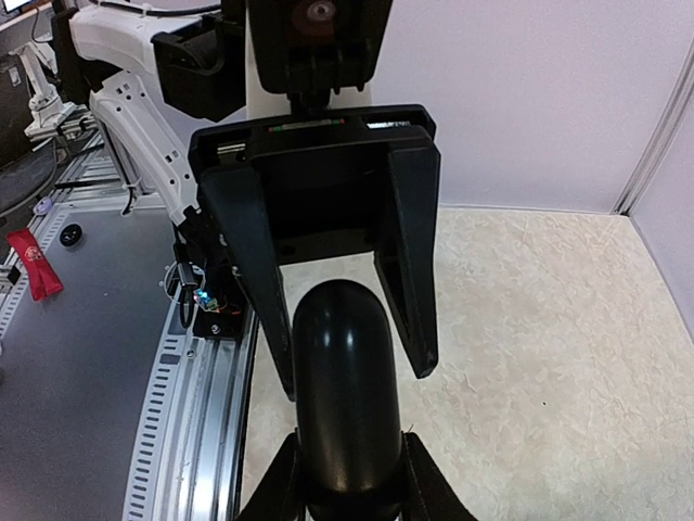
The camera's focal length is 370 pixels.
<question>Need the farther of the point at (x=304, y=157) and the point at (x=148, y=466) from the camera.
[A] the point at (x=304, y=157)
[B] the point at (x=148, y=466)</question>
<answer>[B]</answer>
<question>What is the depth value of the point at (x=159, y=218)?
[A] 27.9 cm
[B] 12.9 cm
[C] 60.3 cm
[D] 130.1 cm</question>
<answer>[C]</answer>
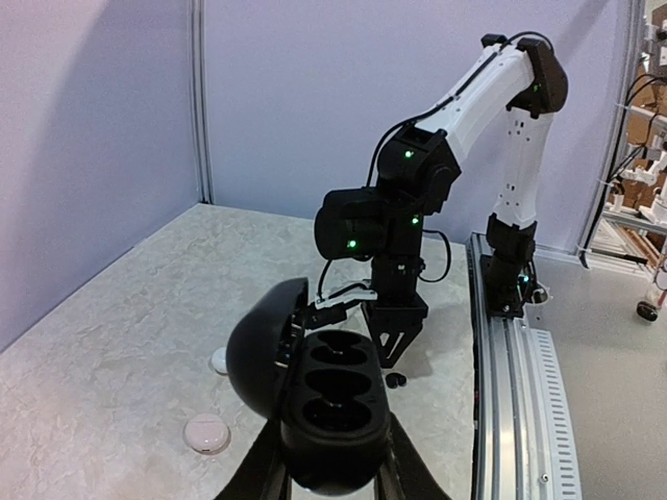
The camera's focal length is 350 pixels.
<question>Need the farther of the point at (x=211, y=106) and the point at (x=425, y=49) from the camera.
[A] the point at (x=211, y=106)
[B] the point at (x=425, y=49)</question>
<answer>[A]</answer>
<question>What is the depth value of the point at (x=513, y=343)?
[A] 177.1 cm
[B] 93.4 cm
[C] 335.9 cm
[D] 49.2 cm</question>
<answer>[D]</answer>
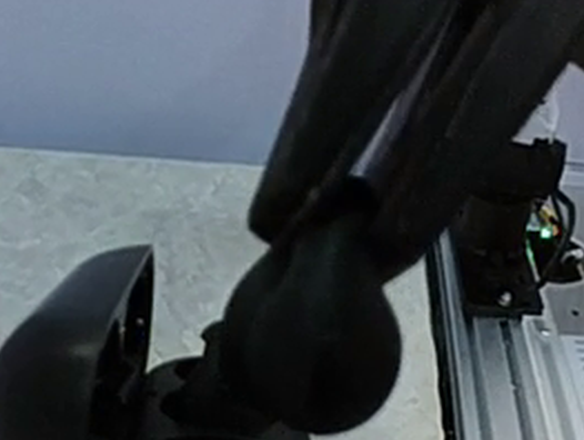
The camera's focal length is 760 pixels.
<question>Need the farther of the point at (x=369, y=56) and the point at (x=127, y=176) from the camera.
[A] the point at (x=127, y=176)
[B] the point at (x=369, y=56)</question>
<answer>[A]</answer>
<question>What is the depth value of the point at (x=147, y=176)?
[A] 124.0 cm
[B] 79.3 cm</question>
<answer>[B]</answer>
